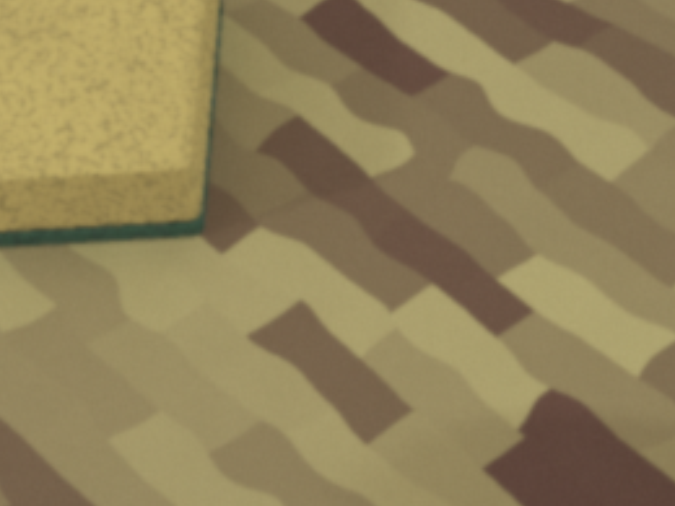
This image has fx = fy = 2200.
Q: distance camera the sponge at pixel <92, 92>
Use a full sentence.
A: The z-distance from the camera to the sponge at pixel <92, 92> is 62.1cm.
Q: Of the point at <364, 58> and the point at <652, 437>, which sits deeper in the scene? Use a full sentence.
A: Between the point at <364, 58> and the point at <652, 437>, the greater distance from the camera belongs to the point at <364, 58>.
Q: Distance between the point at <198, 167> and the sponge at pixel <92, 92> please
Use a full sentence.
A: The direct distance between the point at <198, 167> and the sponge at pixel <92, 92> works out to 3.8cm.
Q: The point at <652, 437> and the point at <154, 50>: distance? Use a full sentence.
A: The vector from the point at <652, 437> to the point at <154, 50> has a length of 18.5cm.
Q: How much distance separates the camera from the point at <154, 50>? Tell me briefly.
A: The point at <154, 50> sits 63.1cm from the camera.
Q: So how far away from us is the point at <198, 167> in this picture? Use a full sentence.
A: The distance between the lens and the point at <198, 167> is 61.5cm.
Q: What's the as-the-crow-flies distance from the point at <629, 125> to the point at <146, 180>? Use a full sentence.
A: The 3D distance between the point at <629, 125> and the point at <146, 180> comes to 14.1cm.
